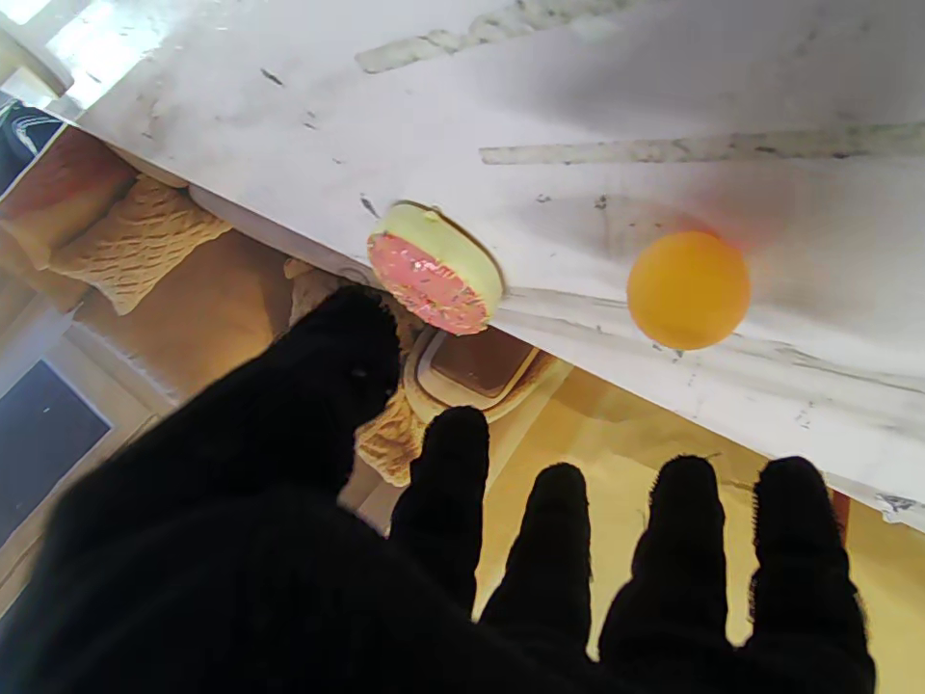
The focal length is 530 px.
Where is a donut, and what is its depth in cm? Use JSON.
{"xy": [436, 269], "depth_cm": 27.1}
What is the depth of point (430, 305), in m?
0.31
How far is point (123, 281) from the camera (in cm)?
69.1
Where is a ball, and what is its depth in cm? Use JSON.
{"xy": [689, 289], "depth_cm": 16.5}
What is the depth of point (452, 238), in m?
0.27
